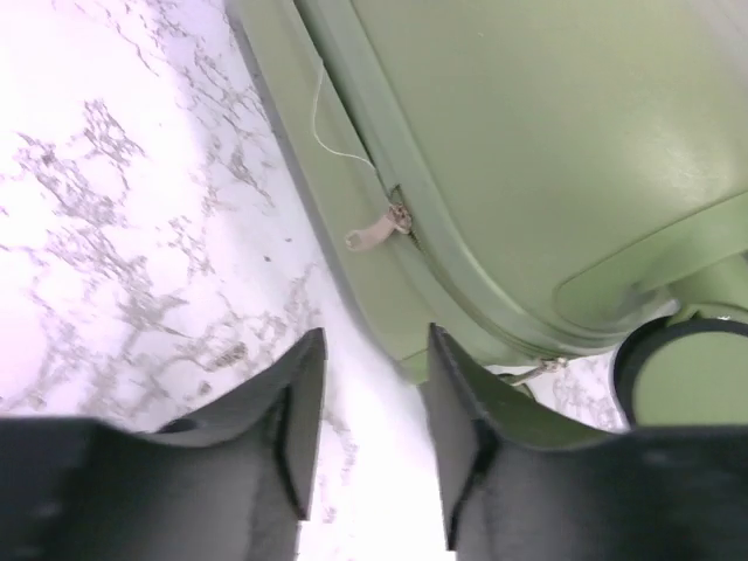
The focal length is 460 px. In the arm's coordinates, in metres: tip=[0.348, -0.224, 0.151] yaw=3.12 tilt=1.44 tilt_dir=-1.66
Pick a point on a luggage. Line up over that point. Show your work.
Luggage: pixel (528, 164)
Spot straight below the gripper: (264, 431)
Offset right in the picture ≈ 0.050 m
Offset up in the picture ≈ 0.071 m
Picture right, in the arm's axes = (cos(yaw), sin(yaw)) = (cos(3.12), sin(3.12)) = (-1.000, 0.022)
Picture up, in the arm's axes = (-sin(yaw), cos(yaw)) = (-0.022, -1.000)
Move = offset right · picture right + offset up · picture up = 0.050 · (-1.000, 0.022) + 0.071 · (-0.022, -1.000) = (-0.052, -0.070) m
Target = tip + move = (0.348, -0.224) + (-0.052, -0.070) = (0.296, -0.294) m
Length of the move = √((-0.052)² + (-0.070)²) = 0.087 m
Lined up already (within 0.02 m)? 0.087 ≥ 0.02, so no
